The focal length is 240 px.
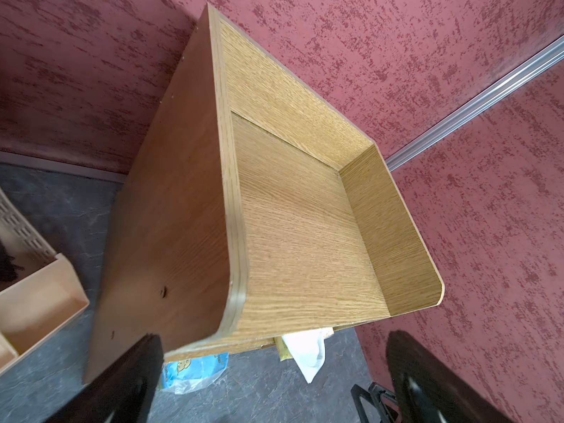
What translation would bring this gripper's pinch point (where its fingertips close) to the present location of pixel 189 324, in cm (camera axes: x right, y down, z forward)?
(-4.6, 0.5, 2.7)

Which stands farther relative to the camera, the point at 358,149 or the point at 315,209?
the point at 358,149

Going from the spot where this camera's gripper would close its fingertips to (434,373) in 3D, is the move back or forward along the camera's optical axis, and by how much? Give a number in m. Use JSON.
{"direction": "back", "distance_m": 0.024}

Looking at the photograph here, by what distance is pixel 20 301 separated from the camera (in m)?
0.297

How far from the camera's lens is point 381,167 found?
0.397 meters

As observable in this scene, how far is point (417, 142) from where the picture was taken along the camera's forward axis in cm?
77.1

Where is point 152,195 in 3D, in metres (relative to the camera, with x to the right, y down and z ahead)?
(-0.129, -0.015, 0.232)

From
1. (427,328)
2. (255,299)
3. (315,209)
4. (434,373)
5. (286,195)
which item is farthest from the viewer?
(427,328)

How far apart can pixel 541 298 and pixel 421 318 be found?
0.896 feet

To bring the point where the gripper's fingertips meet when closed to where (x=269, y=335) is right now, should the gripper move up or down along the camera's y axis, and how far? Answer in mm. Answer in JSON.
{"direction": "down", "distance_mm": 45}

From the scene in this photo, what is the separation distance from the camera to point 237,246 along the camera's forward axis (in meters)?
0.112

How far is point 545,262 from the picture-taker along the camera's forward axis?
0.578 meters

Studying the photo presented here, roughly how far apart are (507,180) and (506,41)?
12.21 inches

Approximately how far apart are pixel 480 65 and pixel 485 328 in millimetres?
616

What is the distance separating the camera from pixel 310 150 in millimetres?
391

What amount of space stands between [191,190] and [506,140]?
836 millimetres

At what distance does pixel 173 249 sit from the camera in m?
0.160

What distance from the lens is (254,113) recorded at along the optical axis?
12.24 inches

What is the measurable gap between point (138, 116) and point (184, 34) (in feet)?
0.550

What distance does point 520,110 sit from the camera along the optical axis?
0.633 metres

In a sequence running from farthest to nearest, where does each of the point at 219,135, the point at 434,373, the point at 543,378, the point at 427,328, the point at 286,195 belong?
1. the point at 427,328
2. the point at 543,378
3. the point at 286,195
4. the point at 219,135
5. the point at 434,373

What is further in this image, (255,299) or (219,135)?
(255,299)

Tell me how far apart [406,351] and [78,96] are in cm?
50.3

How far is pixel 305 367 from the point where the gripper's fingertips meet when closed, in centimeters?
26.4

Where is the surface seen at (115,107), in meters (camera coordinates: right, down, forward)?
(-0.282, -0.165, 0.391)

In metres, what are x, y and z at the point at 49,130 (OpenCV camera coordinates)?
(-0.400, -0.130, 0.394)
